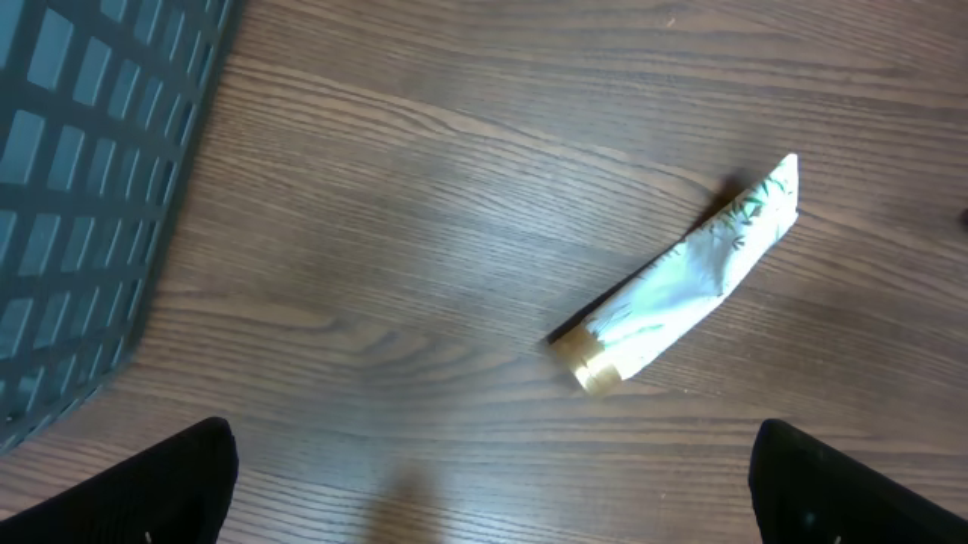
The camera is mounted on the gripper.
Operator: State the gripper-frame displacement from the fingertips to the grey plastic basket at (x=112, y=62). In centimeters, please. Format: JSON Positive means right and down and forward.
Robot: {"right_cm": -15.4, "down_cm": -6.2, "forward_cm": 14.9}
